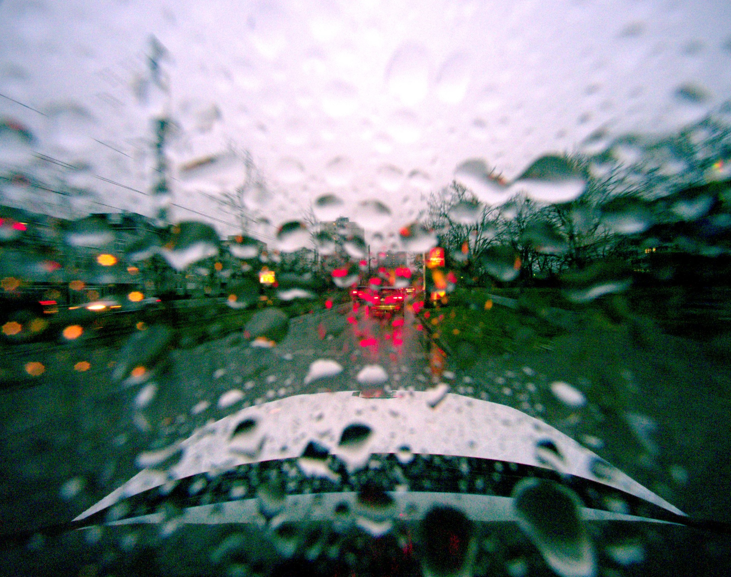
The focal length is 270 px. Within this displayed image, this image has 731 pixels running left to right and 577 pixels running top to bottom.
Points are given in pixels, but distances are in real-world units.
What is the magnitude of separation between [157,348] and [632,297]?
29001 mm

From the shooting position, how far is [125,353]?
6822 millimetres

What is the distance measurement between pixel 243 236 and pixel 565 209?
12564 mm

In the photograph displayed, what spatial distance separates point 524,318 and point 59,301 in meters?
13.2

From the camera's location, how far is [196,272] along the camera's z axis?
27.1ft

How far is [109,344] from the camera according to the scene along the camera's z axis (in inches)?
297

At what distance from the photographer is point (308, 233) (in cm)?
2250

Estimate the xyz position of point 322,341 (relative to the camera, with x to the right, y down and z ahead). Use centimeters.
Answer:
(-138, 155, 786)

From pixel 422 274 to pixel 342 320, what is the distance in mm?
7473

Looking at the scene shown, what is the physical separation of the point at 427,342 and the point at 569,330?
13.3ft

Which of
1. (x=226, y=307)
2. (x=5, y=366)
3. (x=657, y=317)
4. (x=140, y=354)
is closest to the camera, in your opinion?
(x=5, y=366)

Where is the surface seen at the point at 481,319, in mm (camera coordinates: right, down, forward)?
(4291, 1232, 10544)

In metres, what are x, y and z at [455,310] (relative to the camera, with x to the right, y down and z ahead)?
(4.51, 1.23, 14.54)

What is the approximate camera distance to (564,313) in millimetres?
12107

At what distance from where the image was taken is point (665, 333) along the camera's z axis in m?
6.97

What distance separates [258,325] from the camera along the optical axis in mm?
11079

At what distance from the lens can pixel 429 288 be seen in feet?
59.7

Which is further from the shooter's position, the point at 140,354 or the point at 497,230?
the point at 497,230

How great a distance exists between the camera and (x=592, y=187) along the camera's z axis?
3530mm

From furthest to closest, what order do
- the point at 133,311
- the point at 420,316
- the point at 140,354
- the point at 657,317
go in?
the point at 133,311 → the point at 420,316 → the point at 657,317 → the point at 140,354

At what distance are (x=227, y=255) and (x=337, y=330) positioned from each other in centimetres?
8034

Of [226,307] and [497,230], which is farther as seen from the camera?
[226,307]
